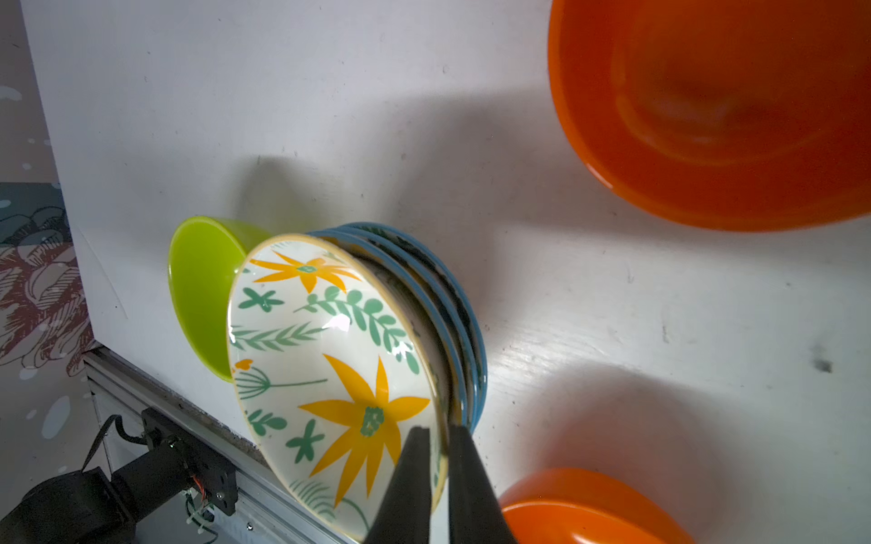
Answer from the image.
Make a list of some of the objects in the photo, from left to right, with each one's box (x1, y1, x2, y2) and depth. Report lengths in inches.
- lime green cup: [168, 216, 271, 382]; 9.0 in
- blue bowl: [333, 226, 481, 430]; 4.5 in
- blue bowl: [343, 222, 488, 418]; 5.1 in

